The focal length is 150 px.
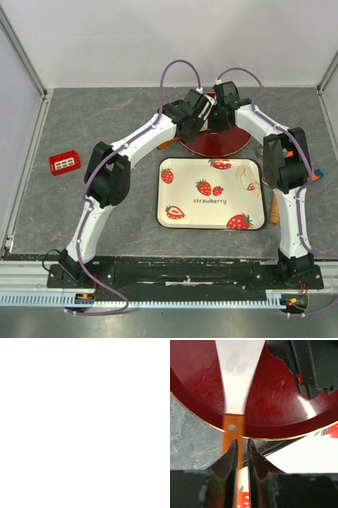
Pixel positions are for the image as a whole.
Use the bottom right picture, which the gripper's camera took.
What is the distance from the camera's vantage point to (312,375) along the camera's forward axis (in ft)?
0.26

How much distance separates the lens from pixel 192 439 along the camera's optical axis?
0.22 m

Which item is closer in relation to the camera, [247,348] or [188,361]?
[247,348]

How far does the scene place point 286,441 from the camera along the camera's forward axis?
20.6cm

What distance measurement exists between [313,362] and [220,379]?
0.479ft

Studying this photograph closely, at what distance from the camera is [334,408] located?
7.76 inches

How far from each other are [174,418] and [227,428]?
0.413 ft

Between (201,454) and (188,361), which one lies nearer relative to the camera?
(188,361)

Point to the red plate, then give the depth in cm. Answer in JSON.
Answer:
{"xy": [185, 382], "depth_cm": 19.8}

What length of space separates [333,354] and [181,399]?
0.17 metres

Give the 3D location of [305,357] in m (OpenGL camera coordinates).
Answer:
(0.025, 0.031, -0.073)

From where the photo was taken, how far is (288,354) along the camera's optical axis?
88mm

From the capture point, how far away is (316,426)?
192 mm

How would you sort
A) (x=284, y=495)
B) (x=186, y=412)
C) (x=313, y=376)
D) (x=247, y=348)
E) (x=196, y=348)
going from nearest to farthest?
(x=284, y=495), (x=313, y=376), (x=247, y=348), (x=196, y=348), (x=186, y=412)

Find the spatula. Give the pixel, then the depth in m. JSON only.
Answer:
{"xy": [236, 375], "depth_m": 0.123}

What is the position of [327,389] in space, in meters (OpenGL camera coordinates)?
(0.042, 0.020, -0.090)

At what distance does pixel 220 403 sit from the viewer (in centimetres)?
20.4

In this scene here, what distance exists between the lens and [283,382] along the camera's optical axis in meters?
0.20

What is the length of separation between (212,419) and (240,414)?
72 millimetres
